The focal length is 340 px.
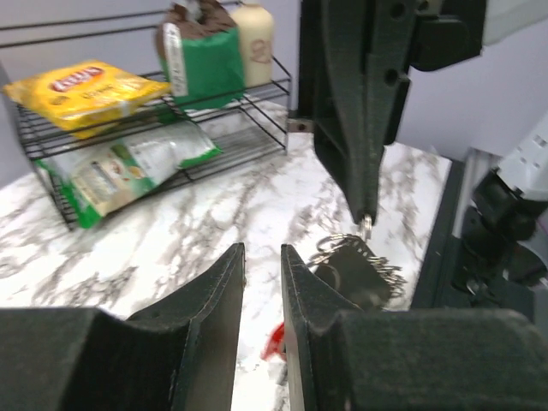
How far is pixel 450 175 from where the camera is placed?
2.300 feet

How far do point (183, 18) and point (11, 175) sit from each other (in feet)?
1.42

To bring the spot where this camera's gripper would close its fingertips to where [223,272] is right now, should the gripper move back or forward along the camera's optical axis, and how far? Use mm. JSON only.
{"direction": "back", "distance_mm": 41}

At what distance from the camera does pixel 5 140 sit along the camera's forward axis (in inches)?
22.87

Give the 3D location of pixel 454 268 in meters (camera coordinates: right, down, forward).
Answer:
(0.283, 0.093, 0.529)

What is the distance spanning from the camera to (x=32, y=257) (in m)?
0.50

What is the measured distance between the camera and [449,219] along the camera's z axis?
609 mm

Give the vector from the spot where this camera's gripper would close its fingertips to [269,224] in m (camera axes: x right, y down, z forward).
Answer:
(-0.006, 0.007, 0.425)

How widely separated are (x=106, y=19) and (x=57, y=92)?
9.45 inches

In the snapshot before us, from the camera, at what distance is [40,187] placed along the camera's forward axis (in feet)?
1.99

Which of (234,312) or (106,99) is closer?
(234,312)

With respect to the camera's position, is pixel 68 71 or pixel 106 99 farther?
pixel 68 71

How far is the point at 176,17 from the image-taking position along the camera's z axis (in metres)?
0.47

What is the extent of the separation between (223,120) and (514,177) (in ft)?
1.95

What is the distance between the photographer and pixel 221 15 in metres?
0.52

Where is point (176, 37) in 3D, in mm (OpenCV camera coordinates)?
(-137, -238, 459)

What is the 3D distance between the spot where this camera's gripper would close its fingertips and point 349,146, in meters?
0.08

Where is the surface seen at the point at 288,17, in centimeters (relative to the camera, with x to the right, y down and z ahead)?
(2.7, -44.0, 76.3)

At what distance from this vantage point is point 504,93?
26.05 inches

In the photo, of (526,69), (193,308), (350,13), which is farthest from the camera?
(526,69)

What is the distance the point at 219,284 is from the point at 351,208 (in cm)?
11.6

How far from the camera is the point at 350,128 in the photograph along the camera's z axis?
186mm

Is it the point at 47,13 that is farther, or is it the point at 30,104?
the point at 47,13

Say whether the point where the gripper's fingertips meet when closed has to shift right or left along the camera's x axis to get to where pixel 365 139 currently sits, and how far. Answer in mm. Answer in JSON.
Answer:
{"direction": "right", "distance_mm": 56}

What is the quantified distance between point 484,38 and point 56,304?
22.24 inches

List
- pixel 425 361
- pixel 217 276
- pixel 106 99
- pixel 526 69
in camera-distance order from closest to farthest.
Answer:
pixel 425 361 → pixel 217 276 → pixel 106 99 → pixel 526 69
